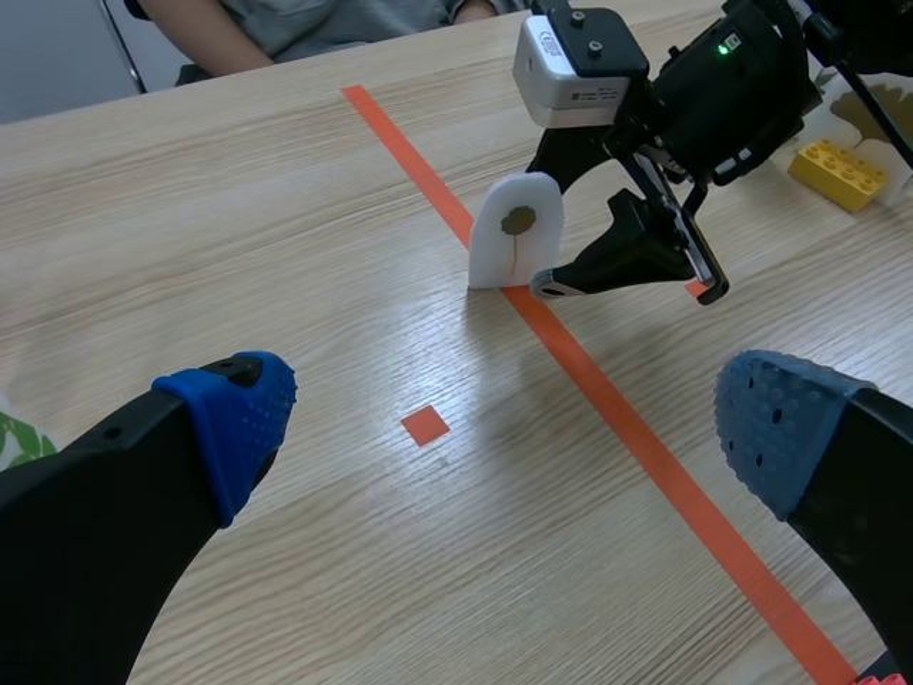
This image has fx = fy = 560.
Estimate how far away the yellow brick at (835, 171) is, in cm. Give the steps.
Real span ≈ 6.4 cm
Opposite edges: (802, 151), (875, 196)
Span in pixels = √((875 − 802)² + (196 − 151)²) = 86 px
Depth = focal length × real span / span in pixels = 560 × 6.4 / 86 = 41.7 cm
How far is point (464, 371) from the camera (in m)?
0.330
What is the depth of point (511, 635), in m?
0.253
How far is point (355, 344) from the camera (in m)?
0.335
